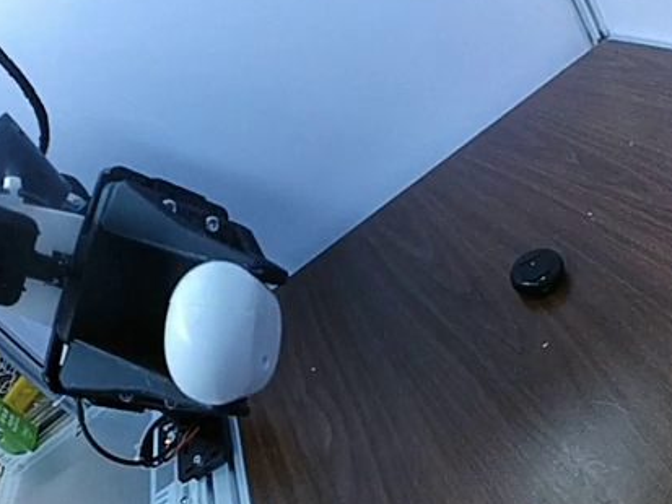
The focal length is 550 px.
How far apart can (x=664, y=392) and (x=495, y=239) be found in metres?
0.257

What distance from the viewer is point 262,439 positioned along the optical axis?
526 millimetres

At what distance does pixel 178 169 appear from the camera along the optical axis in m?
0.701

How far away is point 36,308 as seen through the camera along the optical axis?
209 millimetres

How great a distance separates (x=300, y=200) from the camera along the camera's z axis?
76.7 centimetres

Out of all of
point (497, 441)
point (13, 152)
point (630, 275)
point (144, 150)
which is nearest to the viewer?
point (13, 152)

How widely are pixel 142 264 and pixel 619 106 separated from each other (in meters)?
0.583

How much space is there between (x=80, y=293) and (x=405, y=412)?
318mm

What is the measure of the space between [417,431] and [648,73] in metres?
0.517

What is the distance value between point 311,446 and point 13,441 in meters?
0.625

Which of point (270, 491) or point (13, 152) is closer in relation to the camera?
point (13, 152)

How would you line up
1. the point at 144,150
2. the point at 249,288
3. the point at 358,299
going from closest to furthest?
the point at 249,288
the point at 358,299
the point at 144,150

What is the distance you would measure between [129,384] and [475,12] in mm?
724

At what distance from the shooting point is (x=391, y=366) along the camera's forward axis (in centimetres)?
50.1

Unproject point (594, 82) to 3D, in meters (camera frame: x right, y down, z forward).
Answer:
(0.343, -0.224, 0.654)

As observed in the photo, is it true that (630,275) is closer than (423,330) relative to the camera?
Yes

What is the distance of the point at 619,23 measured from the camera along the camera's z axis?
2.323ft

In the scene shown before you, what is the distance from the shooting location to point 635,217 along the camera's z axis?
0.448 meters

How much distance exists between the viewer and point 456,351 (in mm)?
466

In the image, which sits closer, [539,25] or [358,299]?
[358,299]

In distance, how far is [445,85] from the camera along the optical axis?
75.5 centimetres

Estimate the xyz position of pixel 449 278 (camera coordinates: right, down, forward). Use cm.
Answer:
(11.4, 2.7, 54.5)

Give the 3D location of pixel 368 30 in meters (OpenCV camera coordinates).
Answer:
(0.045, -0.297, 0.699)
